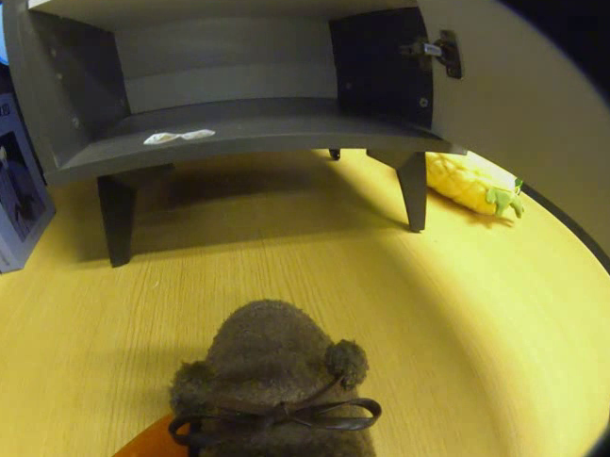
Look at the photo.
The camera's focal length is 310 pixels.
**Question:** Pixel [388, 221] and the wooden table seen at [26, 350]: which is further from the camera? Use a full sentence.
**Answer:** Of pixel [388, 221] and the wooden table seen at [26, 350], the camera is farther from pixel [388, 221].

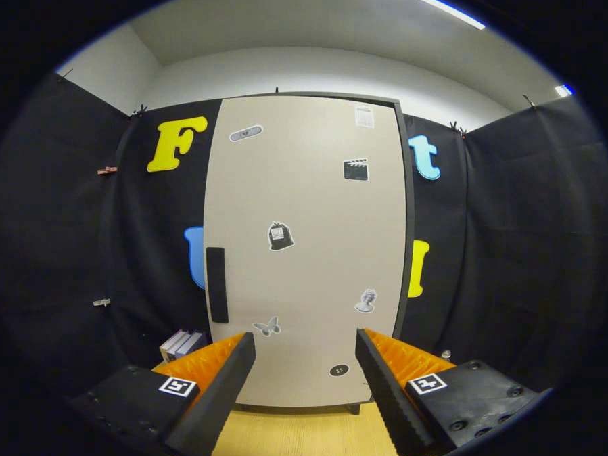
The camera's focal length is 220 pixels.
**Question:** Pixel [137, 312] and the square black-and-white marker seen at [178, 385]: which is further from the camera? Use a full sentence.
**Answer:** Of pixel [137, 312] and the square black-and-white marker seen at [178, 385], the camera is farther from pixel [137, 312].

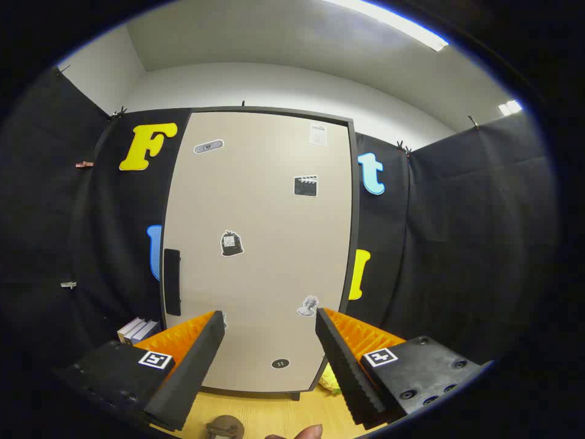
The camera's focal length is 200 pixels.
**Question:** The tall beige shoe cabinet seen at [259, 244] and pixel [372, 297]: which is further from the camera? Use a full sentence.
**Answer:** Of the tall beige shoe cabinet seen at [259, 244] and pixel [372, 297], the camera is farther from pixel [372, 297].

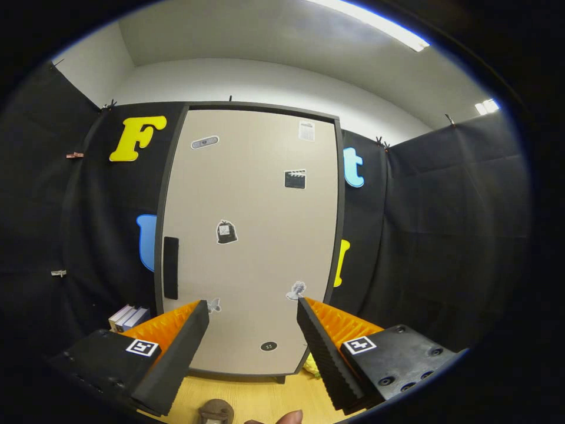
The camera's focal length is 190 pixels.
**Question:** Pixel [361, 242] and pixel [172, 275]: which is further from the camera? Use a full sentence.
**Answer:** Of pixel [361, 242] and pixel [172, 275], the camera is farther from pixel [361, 242].

